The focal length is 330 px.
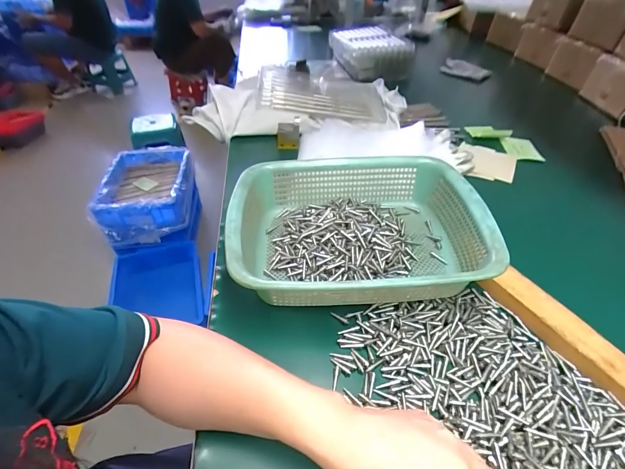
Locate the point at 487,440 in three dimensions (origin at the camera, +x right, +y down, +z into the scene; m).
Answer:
(0.150, 0.176, 0.280)

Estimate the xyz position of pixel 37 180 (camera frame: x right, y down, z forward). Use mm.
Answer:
(-1366, -267, 1624)

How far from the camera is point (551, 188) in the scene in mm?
563

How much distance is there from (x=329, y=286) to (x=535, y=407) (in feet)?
0.708

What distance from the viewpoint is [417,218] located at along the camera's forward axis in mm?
474

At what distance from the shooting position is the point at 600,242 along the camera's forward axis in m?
0.487

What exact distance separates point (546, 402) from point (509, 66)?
3.808 feet

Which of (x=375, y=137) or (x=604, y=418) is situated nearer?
(x=604, y=418)

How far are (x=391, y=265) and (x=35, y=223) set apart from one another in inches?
73.93

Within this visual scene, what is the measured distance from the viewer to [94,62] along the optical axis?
1.850 m

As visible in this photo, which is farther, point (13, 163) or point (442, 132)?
point (13, 163)

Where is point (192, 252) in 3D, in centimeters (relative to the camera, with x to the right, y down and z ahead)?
(-45.6, 6.7, 124.6)

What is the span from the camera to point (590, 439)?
286 millimetres

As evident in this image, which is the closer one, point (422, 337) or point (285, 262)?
point (422, 337)

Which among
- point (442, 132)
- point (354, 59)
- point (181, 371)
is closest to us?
point (181, 371)

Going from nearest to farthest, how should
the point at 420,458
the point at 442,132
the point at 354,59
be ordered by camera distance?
the point at 420,458, the point at 442,132, the point at 354,59

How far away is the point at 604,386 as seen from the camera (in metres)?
0.315

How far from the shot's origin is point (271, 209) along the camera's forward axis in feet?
1.568

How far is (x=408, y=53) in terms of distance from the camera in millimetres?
841

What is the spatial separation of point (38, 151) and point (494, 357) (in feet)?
7.078

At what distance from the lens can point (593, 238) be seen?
49.3cm

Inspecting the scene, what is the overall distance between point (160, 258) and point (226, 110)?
82.1cm

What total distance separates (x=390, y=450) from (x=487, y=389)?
0.160 m
